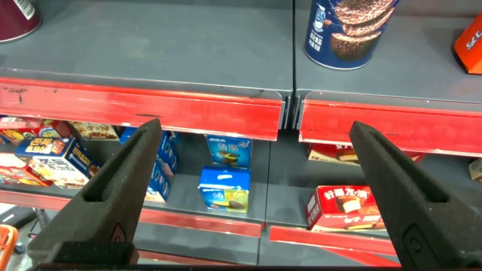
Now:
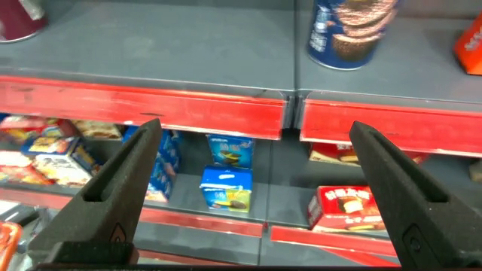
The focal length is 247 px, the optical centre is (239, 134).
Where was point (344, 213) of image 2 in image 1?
[343, 213]
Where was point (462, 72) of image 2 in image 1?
[461, 71]
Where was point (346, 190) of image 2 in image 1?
[345, 190]
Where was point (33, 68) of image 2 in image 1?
[26, 69]
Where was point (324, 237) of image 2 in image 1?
[323, 237]
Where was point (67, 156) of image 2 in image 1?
[64, 157]
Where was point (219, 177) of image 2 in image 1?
[217, 177]
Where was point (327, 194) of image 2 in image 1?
[326, 194]
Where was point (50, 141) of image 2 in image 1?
[46, 142]
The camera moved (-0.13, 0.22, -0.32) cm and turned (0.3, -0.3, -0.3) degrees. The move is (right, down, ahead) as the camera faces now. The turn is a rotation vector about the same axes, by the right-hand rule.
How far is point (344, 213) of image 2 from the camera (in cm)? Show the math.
Same point in image 1: (343, 213)
Lens distortion: small
Corrected for the turn = (343, 213) rotated by (-0.3, 0.3, 0.3) degrees = (344, 215)
Shift in y = 215 - 213 = 2 px, too small to triangulate
Estimated depth ≈ 45.0 cm
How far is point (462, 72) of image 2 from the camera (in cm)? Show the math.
Same point in image 1: (461, 71)
Lens distortion: small
Corrected for the turn = (461, 71) rotated by (-0.3, 0.3, 0.3) degrees = (463, 73)
Shift in x = 463 - 462 = 1 px, too small to triangulate
Estimated depth ≈ 22.3 cm
